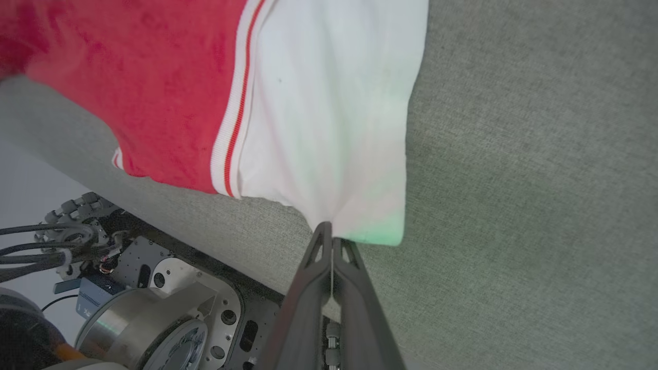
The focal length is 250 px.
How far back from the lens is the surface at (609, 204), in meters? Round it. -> That's 0.11 meters.
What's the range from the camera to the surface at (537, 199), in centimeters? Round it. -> 12 centimeters or so.
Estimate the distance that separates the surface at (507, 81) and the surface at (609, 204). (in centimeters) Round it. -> ~7 centimeters
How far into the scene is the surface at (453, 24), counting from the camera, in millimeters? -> Maybe 112 millimeters.
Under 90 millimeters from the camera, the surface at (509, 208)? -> no
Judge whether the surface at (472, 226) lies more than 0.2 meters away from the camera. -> no
